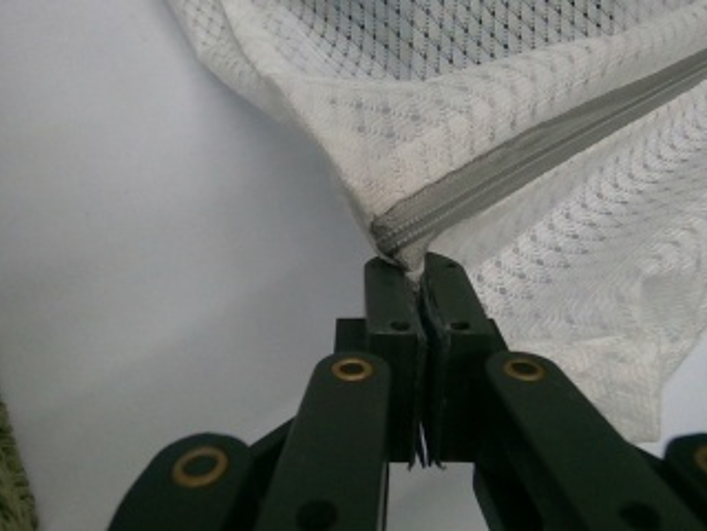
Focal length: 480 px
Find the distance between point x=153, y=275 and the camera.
I'd say 14.9 centimeters.
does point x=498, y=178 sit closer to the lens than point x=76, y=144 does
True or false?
true
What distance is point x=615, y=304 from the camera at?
15.9 centimeters, roughly.
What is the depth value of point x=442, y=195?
Approximately 11.0 centimeters.
